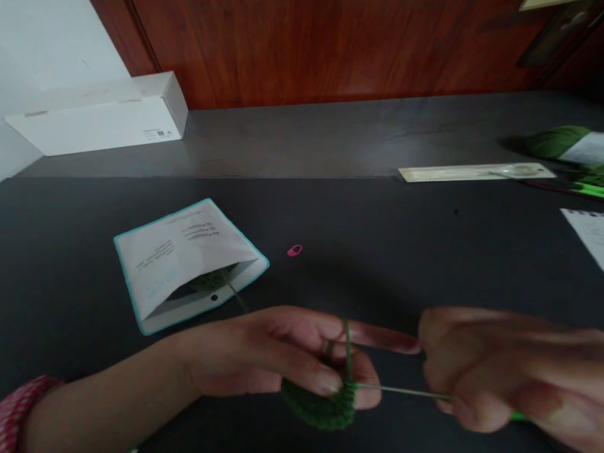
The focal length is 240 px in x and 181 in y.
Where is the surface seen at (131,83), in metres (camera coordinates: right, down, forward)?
(-0.398, -0.451, 0.447)

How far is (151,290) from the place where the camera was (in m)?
0.233

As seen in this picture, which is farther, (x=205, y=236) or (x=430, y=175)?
(x=430, y=175)

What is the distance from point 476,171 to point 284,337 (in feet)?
1.376

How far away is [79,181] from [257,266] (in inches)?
17.23

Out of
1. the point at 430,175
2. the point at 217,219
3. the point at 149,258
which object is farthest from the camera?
the point at 430,175

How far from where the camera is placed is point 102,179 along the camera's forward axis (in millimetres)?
386

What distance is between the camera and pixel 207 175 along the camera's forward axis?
1.339ft

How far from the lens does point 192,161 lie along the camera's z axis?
432mm

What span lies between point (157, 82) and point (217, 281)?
58.4 centimetres

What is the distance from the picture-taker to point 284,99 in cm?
63.1

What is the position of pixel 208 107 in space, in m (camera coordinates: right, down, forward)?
(-0.273, -0.471, 0.624)

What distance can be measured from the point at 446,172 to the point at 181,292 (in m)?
0.433

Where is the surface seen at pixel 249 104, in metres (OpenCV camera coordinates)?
(-0.148, -0.468, 0.630)

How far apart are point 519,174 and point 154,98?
63.4cm

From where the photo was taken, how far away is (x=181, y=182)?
39.7 centimetres

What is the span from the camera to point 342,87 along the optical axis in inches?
24.13

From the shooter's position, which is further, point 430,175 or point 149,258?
point 430,175

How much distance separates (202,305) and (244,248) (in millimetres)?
89

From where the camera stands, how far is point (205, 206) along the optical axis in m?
0.329

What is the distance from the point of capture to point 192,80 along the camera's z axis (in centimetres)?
54.4

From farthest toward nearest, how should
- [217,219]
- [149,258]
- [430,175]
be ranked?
[430,175] > [217,219] > [149,258]
